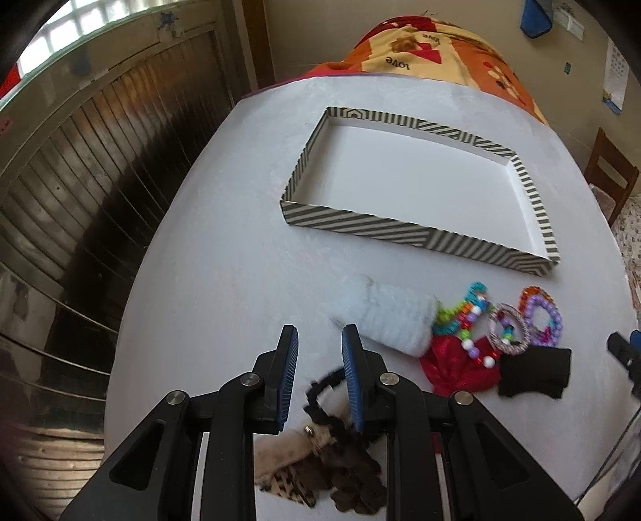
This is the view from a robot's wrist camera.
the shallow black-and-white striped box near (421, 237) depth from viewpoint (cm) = 22.3
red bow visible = yes
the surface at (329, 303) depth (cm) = 21.9
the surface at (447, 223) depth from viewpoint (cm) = 25.6
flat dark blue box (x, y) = not in view
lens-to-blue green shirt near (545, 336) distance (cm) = not in frame
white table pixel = (224, 261)
